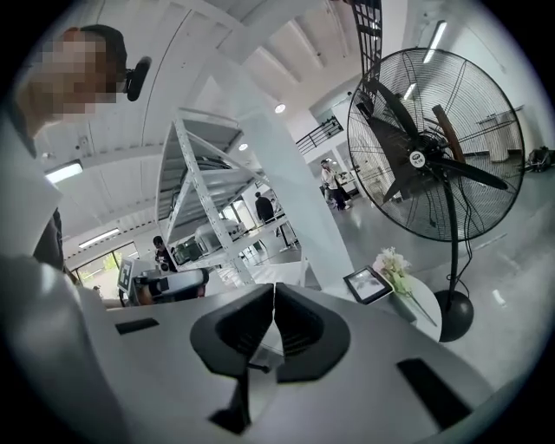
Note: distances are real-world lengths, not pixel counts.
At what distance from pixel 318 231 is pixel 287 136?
0.645 m

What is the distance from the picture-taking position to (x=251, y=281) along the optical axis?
0.544 m

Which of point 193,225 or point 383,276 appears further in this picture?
point 193,225

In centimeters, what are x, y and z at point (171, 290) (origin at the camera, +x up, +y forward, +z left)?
(-11.0, 14.9, 16.1)

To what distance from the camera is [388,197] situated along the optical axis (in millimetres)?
567

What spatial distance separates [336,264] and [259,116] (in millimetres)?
1101

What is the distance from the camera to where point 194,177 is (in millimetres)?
508

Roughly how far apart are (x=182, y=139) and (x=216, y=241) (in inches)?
30.41

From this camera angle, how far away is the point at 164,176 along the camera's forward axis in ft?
3.046

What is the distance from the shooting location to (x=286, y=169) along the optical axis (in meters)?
0.763

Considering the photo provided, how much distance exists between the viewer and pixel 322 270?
0.835 meters

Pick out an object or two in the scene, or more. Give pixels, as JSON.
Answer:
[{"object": "table", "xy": [426, 306]}]

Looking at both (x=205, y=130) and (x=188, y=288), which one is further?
(x=205, y=130)

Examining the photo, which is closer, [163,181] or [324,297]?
[324,297]

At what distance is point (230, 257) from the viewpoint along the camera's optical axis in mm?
529

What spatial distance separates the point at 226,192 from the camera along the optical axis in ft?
3.659

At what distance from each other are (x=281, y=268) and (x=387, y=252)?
3.046 ft

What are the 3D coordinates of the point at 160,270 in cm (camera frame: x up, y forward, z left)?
(-9.9, 19.0, 22.4)
